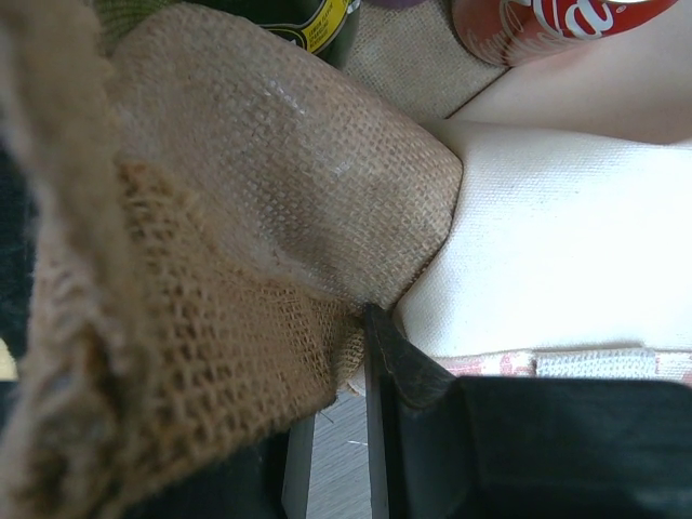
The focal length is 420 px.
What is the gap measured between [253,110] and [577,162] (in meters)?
0.10

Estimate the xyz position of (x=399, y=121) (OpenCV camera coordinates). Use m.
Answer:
(0.016, -0.041, 0.123)

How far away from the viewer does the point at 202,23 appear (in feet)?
0.32

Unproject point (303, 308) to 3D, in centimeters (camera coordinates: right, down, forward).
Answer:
(-1.2, 1.3, 11.8)

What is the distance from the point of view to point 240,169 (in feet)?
0.36

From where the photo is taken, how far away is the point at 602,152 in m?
0.13

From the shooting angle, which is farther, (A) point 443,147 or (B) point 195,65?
(A) point 443,147

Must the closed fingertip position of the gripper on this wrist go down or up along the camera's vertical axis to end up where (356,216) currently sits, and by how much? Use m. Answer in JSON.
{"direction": "up", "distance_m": 0.030}

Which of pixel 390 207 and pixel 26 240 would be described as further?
pixel 26 240

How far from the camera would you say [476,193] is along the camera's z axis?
130 millimetres

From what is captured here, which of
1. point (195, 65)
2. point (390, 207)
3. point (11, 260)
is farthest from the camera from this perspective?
point (11, 260)

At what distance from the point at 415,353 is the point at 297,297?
1.49 inches

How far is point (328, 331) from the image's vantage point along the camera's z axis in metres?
0.13

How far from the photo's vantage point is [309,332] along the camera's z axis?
4.54 inches

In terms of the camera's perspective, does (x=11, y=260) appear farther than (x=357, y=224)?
Yes

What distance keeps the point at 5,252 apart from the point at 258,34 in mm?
225

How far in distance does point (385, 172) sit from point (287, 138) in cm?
2.9

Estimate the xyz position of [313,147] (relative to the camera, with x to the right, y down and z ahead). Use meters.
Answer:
(-0.009, -0.030, 0.113)

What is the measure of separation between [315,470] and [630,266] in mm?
273

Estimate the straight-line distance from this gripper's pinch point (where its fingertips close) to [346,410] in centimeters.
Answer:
17.8

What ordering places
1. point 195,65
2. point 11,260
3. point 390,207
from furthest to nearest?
point 11,260 > point 390,207 > point 195,65

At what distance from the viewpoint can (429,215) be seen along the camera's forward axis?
0.13 m

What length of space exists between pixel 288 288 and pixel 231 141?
0.04 metres

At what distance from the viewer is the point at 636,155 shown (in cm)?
13.2

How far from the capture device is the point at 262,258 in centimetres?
11.2

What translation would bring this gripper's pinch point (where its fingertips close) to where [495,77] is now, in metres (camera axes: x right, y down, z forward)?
(0.076, -0.108, 0.058)

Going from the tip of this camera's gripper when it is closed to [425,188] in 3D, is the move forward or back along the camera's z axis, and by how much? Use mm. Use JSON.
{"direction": "back", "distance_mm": 24}
